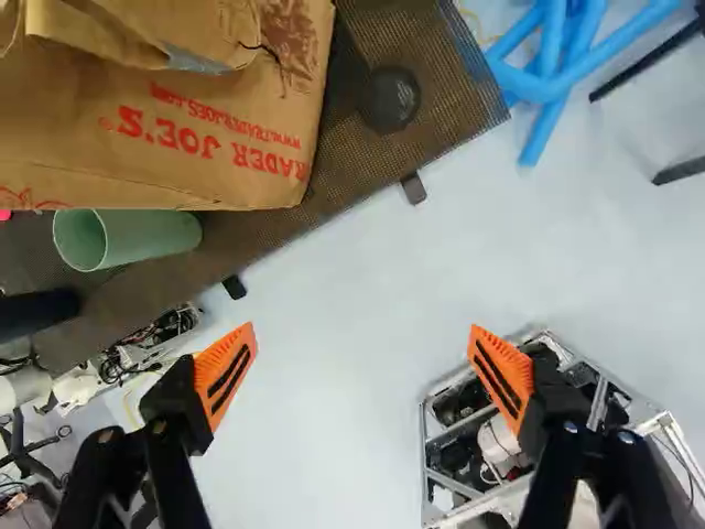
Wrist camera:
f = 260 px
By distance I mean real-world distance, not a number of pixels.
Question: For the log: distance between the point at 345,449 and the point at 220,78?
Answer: 1.373 meters.

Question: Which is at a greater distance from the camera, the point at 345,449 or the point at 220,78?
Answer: The point at 345,449.

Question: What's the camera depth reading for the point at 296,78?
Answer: 0.332 meters.

